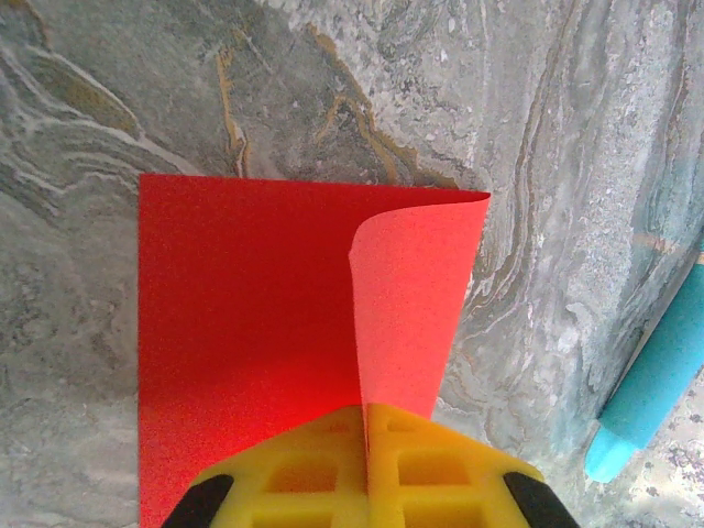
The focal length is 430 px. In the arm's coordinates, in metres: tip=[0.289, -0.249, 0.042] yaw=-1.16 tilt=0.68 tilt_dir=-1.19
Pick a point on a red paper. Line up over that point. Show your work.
Red paper: pixel (250, 349)
Where the gripper would land: (314, 380)
Gap right in the image: about -0.014 m
Gap up in the image: about 0.014 m
Image right, in the arm's axes = (cos(yaw), sin(yaw)) = (cos(-1.16), sin(-1.16)) = (0.399, -0.917)
Image up, in the arm's axes = (-sin(yaw), cos(yaw)) = (0.917, 0.399)
Move = gap right * image right + gap up * image up = -0.014 * (0.399, -0.917) + 0.014 * (0.917, 0.399) = (0.007, 0.018) m
Goal = tip + move = (0.289, -0.249) + (0.007, 0.018) = (0.296, -0.231) m
Length of the move = sqrt(0.007^2 + 0.018^2) = 0.019 m
Lined up before moving (within 0.02 m)? 0.019 < 0.02, so yes
